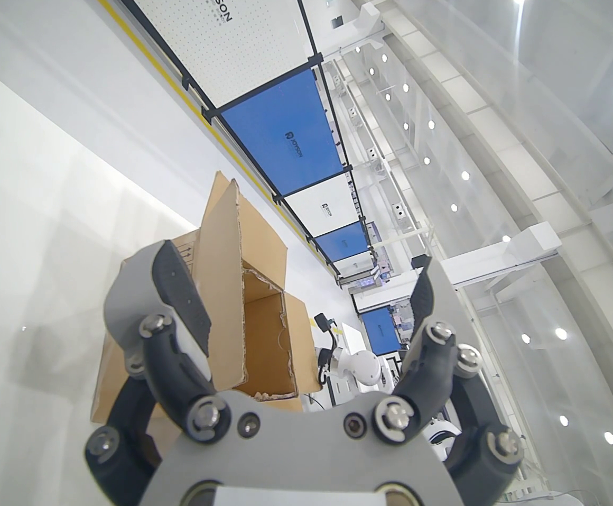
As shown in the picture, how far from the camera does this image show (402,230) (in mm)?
7018

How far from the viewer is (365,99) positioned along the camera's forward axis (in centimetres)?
785.8

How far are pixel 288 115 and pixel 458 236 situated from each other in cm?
602.7

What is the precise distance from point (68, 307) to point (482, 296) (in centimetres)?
776.6

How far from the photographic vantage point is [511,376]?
5755 mm

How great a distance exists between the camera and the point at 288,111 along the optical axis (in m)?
2.41

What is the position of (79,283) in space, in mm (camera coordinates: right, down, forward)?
(-320, 44, 337)

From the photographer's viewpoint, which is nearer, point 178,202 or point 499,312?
point 178,202

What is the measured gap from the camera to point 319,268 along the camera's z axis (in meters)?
4.63

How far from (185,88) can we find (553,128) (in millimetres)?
6117

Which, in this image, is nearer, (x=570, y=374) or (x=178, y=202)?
(x=178, y=202)

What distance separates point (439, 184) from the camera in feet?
23.31

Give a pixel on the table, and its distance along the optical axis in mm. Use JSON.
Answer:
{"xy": [37, 207], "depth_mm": 311}

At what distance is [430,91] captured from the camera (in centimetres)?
630.7

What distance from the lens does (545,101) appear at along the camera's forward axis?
4.23 metres

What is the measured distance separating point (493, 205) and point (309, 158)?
16.901 feet

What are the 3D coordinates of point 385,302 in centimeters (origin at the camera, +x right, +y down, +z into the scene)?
(191.5, 120.3, 615.9)
